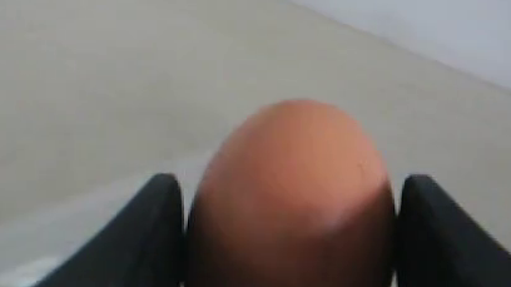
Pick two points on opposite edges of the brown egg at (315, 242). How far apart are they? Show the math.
Actual size: about 3.7 cm
Opposite edges: (187, 237), (391, 245)
Size in pixels = sqrt((391 - 187)^2 + (245 - 237)^2) = 204 px
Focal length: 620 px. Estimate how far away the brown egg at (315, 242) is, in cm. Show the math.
Distance from the camera = focal length * actual size / size in pixels = 620 * 3.7 / 204 = 11.2 cm
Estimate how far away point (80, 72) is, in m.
0.57
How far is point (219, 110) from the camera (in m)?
0.51
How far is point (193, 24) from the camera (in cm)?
65.8
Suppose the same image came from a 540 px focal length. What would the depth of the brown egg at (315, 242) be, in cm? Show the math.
Distance from the camera = focal length * actual size / size in pixels = 540 * 3.7 / 204 = 9.8 cm
